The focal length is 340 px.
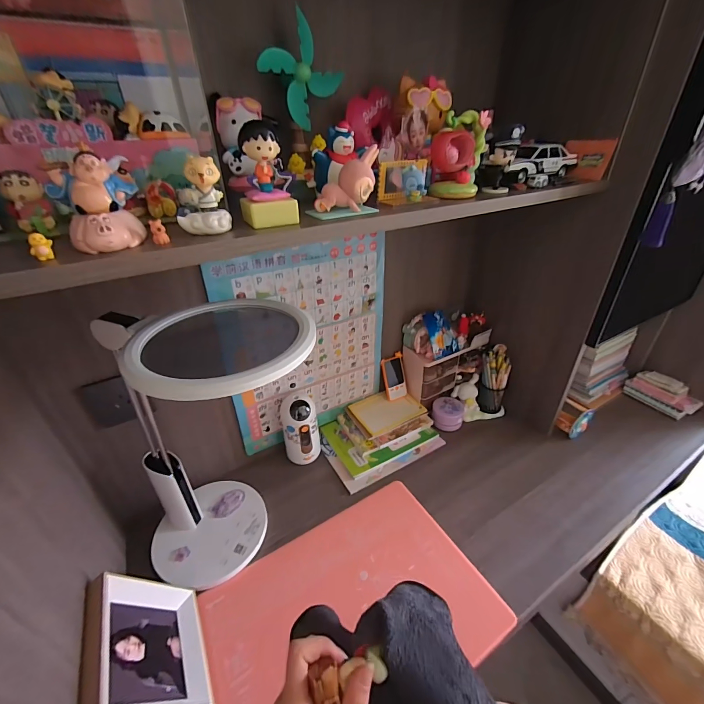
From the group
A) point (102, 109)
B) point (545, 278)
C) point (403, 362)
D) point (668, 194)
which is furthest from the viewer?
point (403, 362)

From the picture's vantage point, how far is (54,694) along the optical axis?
345mm

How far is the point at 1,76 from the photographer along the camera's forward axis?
376 millimetres

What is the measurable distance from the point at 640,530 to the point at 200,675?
3.609 feet

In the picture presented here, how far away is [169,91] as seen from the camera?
0.450 metres

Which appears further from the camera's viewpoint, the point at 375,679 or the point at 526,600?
the point at 526,600

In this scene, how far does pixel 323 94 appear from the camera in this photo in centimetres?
51.1

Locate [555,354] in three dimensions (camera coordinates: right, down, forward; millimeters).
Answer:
(471, 4, 792)

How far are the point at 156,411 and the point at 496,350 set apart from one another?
0.800 metres

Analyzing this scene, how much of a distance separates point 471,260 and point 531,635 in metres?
1.171

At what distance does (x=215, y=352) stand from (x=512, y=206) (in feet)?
1.830

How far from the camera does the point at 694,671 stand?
711mm

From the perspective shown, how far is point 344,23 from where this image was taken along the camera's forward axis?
1.692ft

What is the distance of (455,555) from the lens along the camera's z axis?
64.5 cm

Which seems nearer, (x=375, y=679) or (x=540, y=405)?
(x=375, y=679)

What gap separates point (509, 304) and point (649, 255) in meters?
0.382

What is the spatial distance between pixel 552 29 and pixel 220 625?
115.1 centimetres

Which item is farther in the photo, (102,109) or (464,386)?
(464,386)

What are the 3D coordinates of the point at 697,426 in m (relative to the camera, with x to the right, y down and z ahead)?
(0.915, 0.197, 0.910)

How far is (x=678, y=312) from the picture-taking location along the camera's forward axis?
905mm

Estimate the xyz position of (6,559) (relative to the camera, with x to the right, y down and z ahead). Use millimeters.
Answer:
(-345, 206, 342)

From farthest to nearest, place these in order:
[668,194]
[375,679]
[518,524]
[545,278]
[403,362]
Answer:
[403,362] → [545,278] → [518,524] → [668,194] → [375,679]

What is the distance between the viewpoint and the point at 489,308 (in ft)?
3.038
